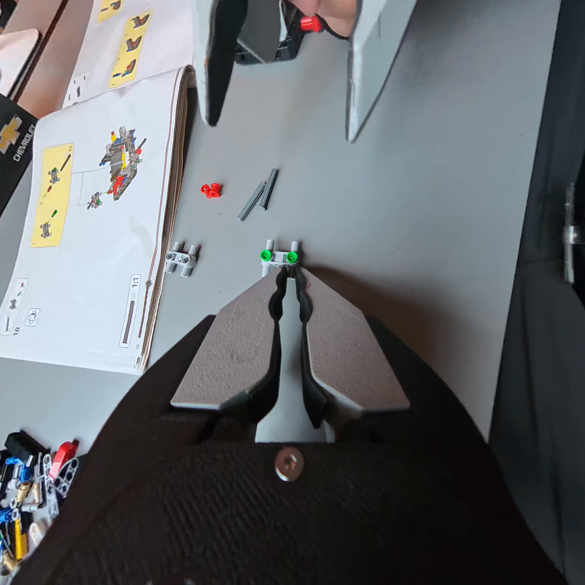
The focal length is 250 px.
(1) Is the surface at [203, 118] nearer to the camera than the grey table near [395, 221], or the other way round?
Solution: The surface at [203, 118].
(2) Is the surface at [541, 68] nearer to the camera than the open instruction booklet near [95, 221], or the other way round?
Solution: The surface at [541, 68].
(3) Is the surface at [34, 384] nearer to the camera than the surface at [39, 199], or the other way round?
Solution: The surface at [34, 384].
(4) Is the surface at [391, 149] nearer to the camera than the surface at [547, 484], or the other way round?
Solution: The surface at [547, 484].
